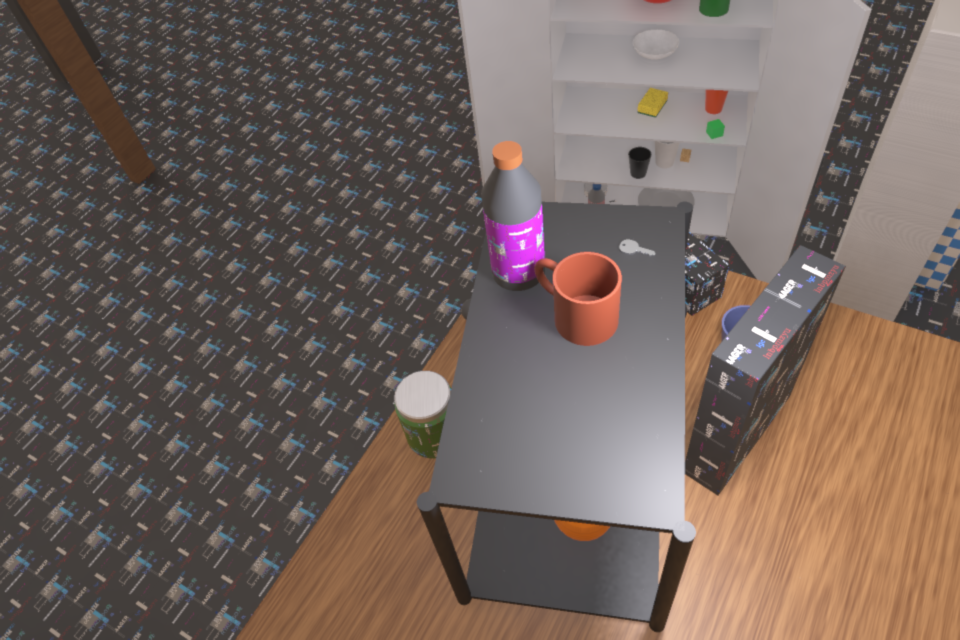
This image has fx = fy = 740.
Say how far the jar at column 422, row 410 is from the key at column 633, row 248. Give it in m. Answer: 0.359 m
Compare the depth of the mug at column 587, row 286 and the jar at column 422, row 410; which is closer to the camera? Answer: The mug
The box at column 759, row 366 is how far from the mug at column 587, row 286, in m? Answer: 0.206 m
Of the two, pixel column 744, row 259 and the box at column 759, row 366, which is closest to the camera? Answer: The box at column 759, row 366
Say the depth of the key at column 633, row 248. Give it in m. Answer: 0.902 m
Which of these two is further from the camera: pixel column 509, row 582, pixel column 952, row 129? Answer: Pixel column 952, row 129
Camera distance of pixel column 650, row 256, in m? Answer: 0.896 m
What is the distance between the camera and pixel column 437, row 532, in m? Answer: 0.773 m
